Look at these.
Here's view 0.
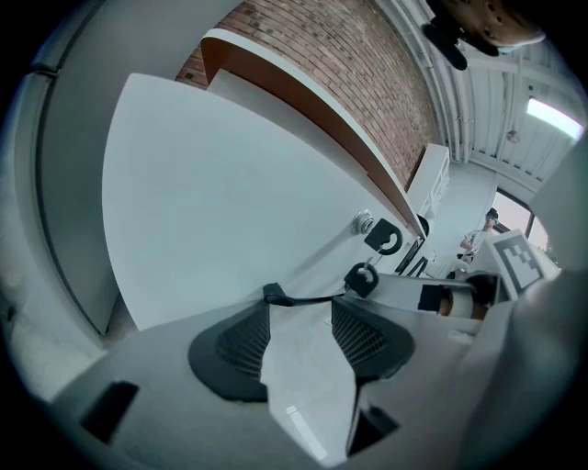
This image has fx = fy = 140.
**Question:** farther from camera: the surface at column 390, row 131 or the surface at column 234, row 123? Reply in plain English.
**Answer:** The surface at column 390, row 131, by depth.

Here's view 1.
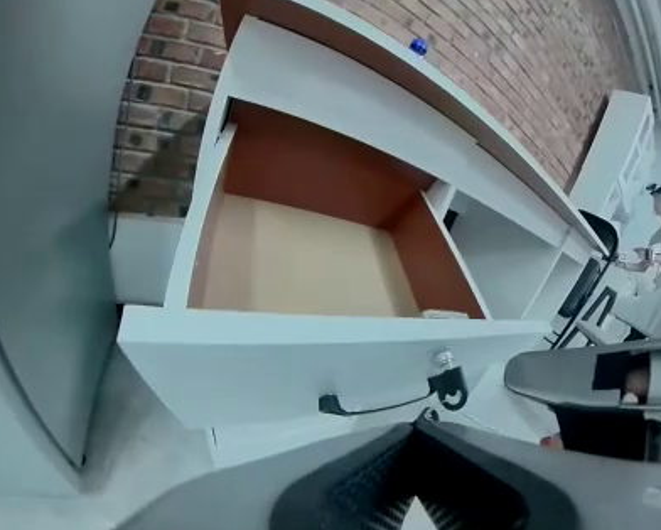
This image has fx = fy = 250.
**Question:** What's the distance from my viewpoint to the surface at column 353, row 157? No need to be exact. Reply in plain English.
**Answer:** Roughly 33 cm from the viewpoint.

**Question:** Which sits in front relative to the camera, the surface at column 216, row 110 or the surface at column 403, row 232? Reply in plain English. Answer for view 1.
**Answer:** That's the surface at column 216, row 110.

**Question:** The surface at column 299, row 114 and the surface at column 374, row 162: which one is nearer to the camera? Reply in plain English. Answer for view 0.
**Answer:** The surface at column 299, row 114 is nearer the lens.

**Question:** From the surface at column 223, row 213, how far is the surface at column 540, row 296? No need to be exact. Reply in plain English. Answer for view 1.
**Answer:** Approximately 108 cm.

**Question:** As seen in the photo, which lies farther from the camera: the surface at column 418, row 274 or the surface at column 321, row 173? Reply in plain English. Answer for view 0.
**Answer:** Looks like the surface at column 418, row 274.

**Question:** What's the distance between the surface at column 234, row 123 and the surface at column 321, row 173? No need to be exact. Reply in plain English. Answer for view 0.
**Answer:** Best guess: 15 cm.

